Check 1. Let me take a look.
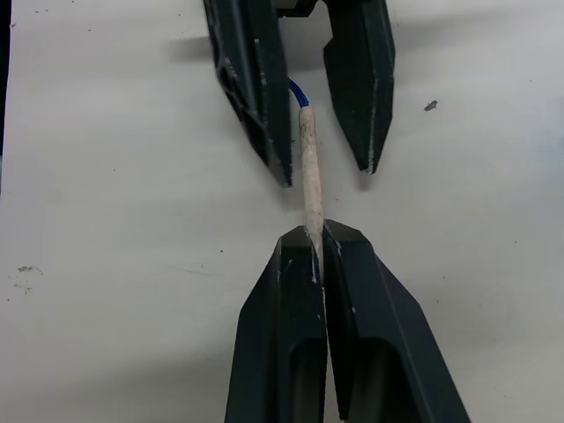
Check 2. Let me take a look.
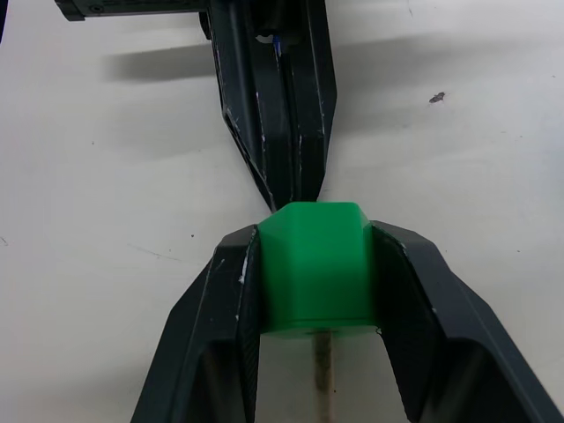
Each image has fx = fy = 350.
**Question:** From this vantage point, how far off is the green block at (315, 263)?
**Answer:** 7.6 cm

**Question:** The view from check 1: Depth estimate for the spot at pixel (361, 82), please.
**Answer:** 11.0 cm

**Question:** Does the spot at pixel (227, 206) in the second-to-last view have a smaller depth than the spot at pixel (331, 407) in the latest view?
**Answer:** No

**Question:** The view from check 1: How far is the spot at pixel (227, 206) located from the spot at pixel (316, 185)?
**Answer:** 3.2 cm

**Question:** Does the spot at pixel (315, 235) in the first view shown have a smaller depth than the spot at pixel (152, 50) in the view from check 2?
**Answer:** Yes

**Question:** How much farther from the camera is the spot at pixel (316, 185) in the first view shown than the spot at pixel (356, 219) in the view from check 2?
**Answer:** 3.3 cm

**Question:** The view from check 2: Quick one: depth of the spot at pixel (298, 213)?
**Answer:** 8.1 cm

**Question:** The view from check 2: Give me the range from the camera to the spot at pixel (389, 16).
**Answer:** 14.5 cm

